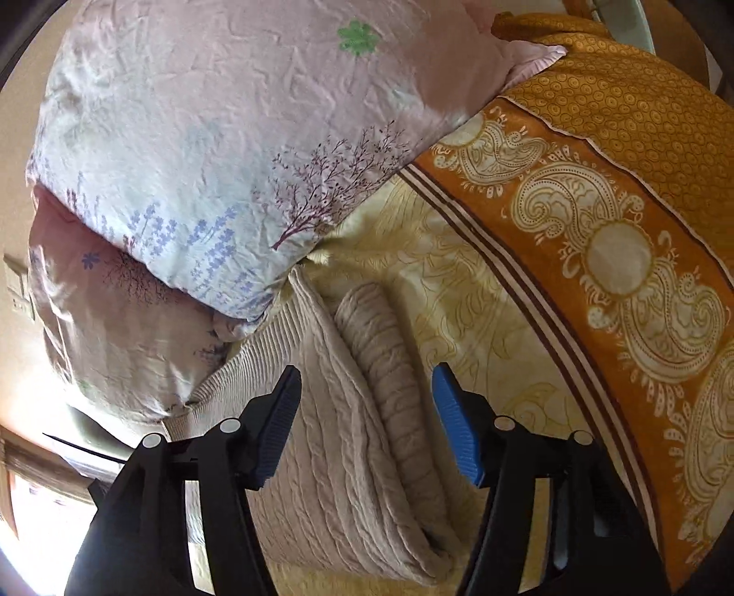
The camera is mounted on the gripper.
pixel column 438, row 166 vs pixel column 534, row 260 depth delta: 0.052 metres
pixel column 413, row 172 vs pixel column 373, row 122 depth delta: 0.033 metres
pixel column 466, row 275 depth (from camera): 0.143 metres
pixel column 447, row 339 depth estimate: 0.138 metres
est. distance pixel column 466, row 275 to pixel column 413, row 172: 0.090 metres
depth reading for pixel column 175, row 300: 0.281 metres
